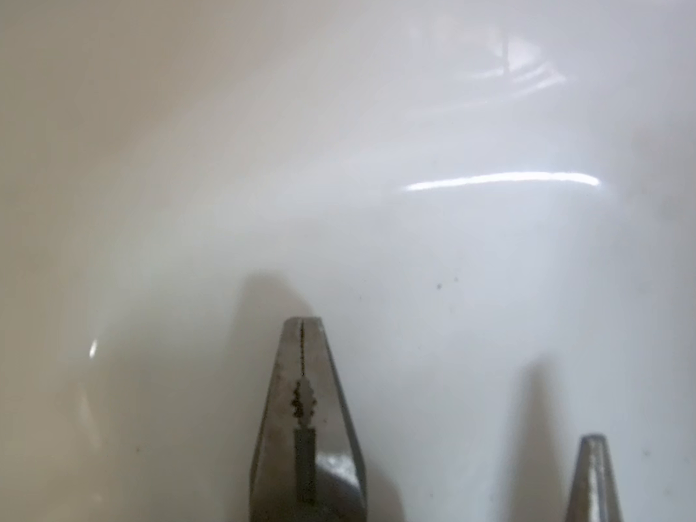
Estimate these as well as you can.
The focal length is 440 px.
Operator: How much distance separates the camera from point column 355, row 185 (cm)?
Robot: Point column 355, row 185 has a depth from the camera of 9.6 cm.
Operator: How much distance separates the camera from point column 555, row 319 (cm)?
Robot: Point column 555, row 319 has a depth from the camera of 9.6 cm.
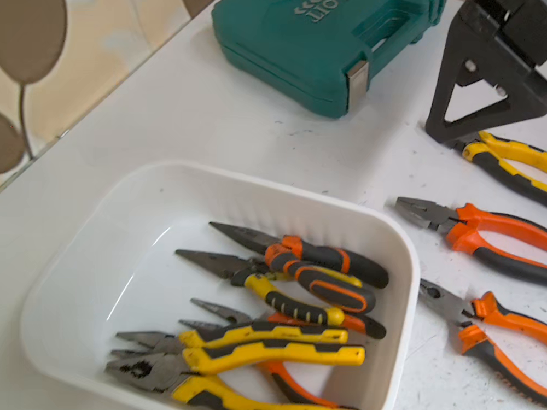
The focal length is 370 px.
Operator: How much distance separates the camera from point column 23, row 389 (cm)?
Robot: Point column 23, row 389 has a depth from the camera of 30.9 cm.
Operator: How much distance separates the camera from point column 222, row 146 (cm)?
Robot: Point column 222, row 146 has a depth from the camera of 41.9 cm.
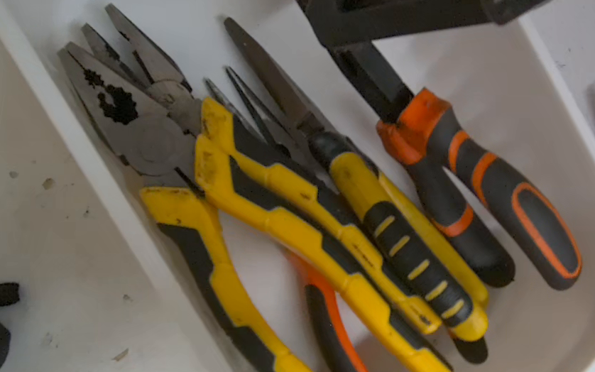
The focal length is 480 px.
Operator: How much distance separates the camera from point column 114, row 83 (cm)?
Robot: Point column 114, row 83 has a depth from the camera of 18.2 cm.
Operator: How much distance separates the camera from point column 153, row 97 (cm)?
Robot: Point column 153, row 97 has a depth from the camera of 18.5 cm.
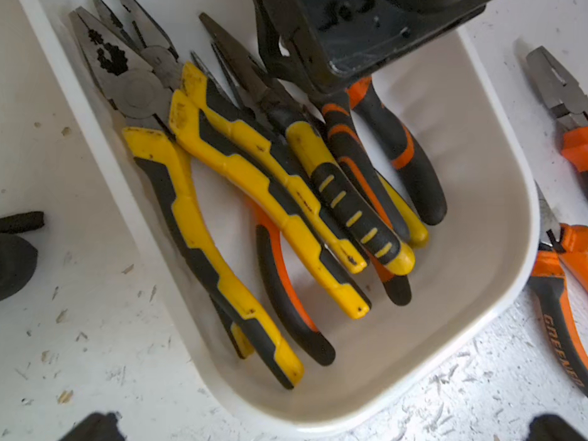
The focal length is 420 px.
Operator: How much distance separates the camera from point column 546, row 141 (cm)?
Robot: Point column 546, row 141 has a depth from the camera of 27.1 cm.
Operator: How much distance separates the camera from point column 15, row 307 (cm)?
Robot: Point column 15, row 307 has a depth from the camera of 19.7 cm.
